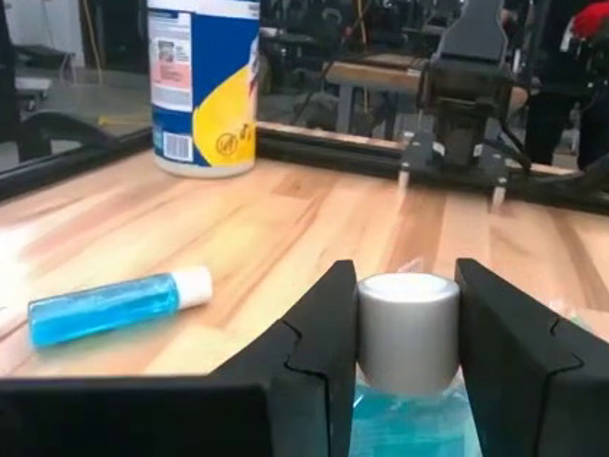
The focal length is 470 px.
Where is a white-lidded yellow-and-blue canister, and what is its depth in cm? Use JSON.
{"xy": [201, 60], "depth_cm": 44.1}
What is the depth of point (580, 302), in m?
0.33
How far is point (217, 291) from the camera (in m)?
0.30
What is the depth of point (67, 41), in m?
4.50
